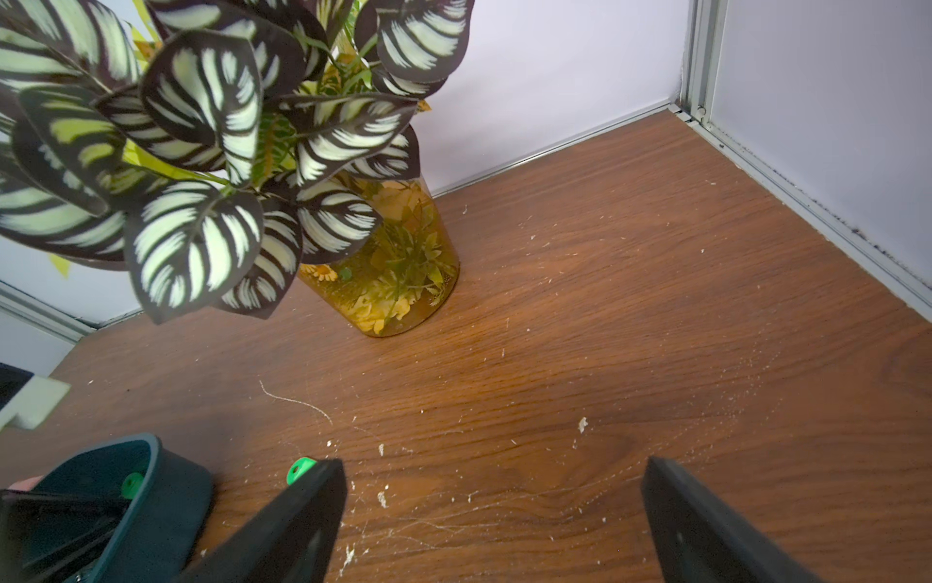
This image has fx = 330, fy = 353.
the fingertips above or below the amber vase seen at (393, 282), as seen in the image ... below
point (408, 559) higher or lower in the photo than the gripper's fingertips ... lower
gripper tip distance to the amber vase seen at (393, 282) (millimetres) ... 248
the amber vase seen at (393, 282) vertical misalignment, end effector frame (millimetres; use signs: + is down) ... 45
